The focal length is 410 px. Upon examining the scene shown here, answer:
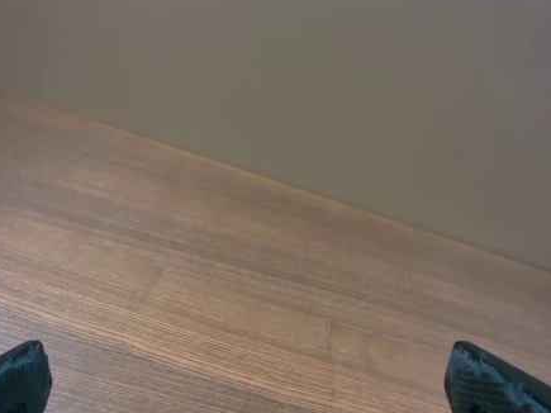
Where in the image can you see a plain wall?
(354, 90)

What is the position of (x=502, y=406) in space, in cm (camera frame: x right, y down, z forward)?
(4.2, 3.7, 7.7)

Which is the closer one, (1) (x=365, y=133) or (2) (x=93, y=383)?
(2) (x=93, y=383)

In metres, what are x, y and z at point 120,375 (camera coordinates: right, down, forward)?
(-0.103, 0.113, 0.266)

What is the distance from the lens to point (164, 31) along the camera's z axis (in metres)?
0.54

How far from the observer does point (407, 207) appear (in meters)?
0.64

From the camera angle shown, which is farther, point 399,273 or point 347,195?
point 347,195

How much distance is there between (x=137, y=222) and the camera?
42.1cm

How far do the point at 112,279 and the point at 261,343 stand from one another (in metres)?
0.14

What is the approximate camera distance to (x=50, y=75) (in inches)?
22.74

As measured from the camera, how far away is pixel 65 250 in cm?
35.0

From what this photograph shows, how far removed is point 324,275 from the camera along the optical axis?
45.2cm

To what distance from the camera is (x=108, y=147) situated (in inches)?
21.39

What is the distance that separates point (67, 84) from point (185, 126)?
18.0cm

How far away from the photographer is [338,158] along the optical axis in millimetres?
610

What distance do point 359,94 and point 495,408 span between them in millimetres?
524

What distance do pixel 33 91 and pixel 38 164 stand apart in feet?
0.67

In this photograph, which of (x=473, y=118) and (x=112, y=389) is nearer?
(x=112, y=389)
